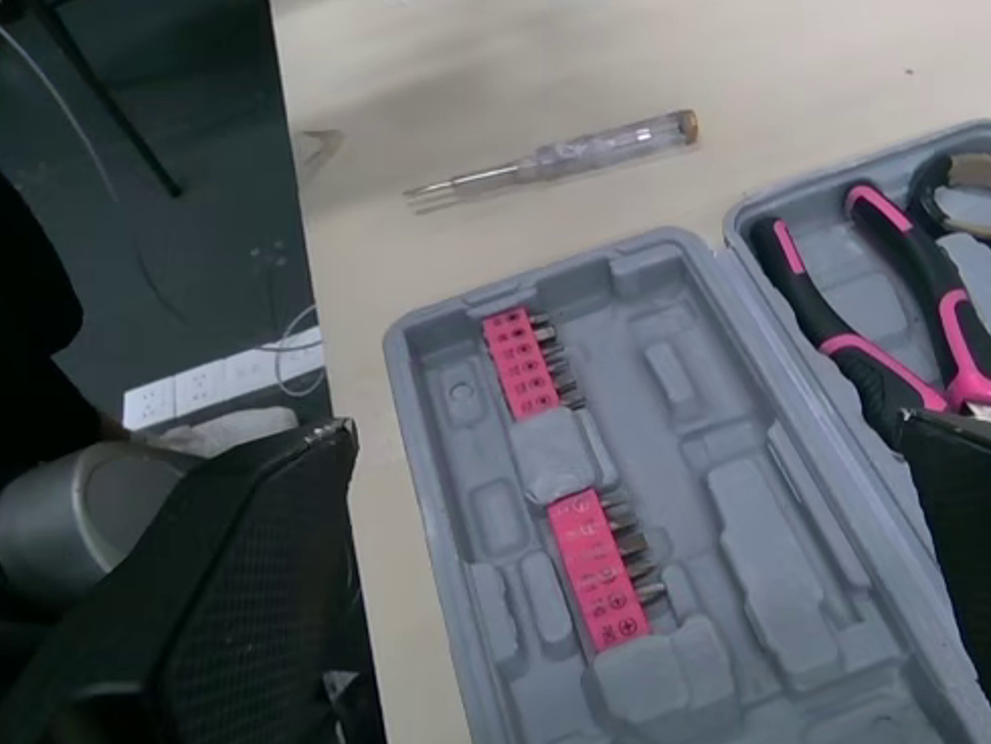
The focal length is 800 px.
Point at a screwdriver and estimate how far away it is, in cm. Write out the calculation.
Location: (601, 150)
Edges: (410, 198), (696, 124)
Size in the image = sqrt((696 - 410)^2 + (198 - 124)^2) = 295 px
True size: about 12.9 cm
Depth = focal length * true size / size in the image = 800 * 12.9 / 295 = 35.0 cm
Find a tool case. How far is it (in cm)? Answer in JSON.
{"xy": [795, 702], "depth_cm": 20.0}
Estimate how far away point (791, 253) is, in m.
0.27
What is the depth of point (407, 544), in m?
0.25
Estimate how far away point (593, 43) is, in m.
0.40
